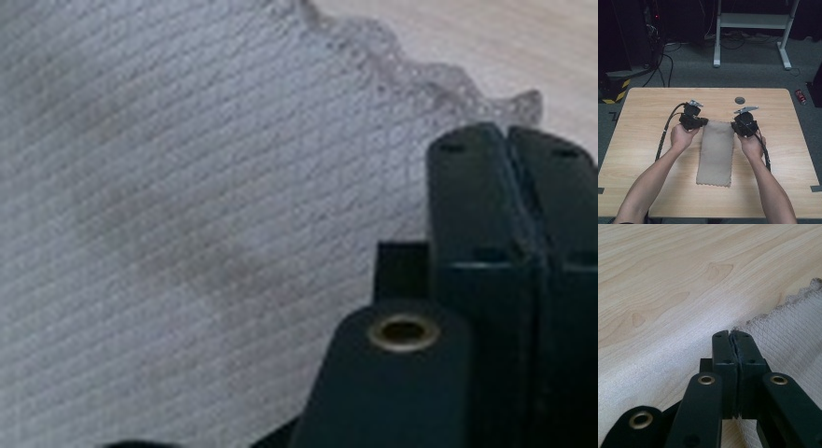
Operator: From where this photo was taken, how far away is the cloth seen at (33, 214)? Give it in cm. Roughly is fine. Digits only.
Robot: 13
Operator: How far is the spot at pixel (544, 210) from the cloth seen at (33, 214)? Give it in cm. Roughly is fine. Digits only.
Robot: 8
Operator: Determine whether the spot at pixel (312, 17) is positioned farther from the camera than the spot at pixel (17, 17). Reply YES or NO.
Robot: NO.
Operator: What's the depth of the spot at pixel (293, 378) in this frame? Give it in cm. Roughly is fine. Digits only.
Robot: 12
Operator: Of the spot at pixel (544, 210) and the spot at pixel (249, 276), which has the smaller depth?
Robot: spot at pixel (544, 210)
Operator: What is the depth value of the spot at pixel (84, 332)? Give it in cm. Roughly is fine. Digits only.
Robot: 13
